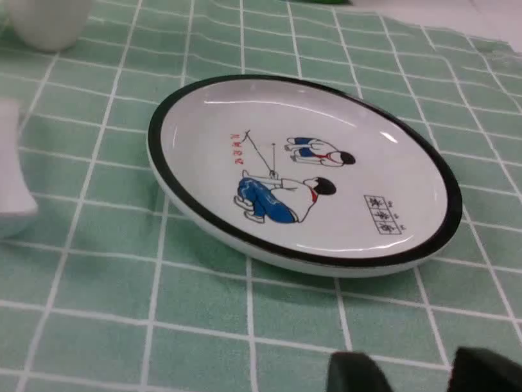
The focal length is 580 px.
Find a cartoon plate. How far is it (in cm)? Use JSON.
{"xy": [313, 182], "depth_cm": 36.5}
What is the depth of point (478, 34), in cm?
61.4
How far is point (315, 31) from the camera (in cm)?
54.8
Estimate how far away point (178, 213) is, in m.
0.331
